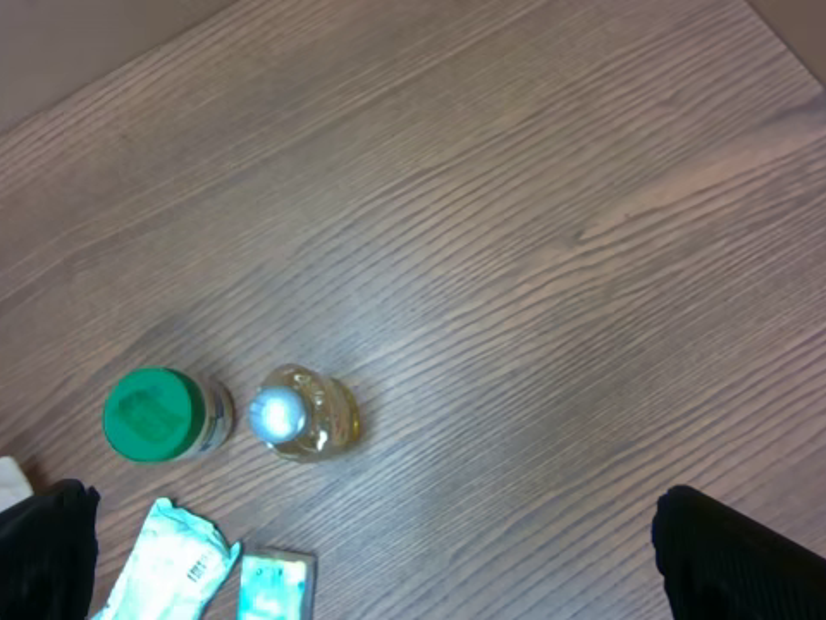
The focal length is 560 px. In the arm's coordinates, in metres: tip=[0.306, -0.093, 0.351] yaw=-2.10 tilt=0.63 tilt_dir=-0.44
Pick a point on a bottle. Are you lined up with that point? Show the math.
Bottle: at (166, 414)
Where the gripper would land if lowered straight down: (419, 439)
Offset right in the image ≈ -0.174 m
Offset up in the image ≈ 0.018 m
Image right, in the arm's axes = (cos(yaw), sin(yaw)) = (cos(-2.10), sin(-2.10)) = (-0.505, -0.863)
Image up, in the arm's axes = (-sin(yaw), cos(yaw)) = (0.863, -0.505)
Move = offset right × image right + offset up × image up = -0.174 × (-0.505, -0.863) + 0.018 × (0.863, -0.505) = (0.103, 0.141) m
Goal = tip + move = (0.306, -0.093) + (0.103, 0.141) = (0.409, 0.048) m
Length of the move = √(0.103² + 0.141²) = 0.175 m
Lined up (within 0.02 m)? 0.175 ≥ 0.02, so no
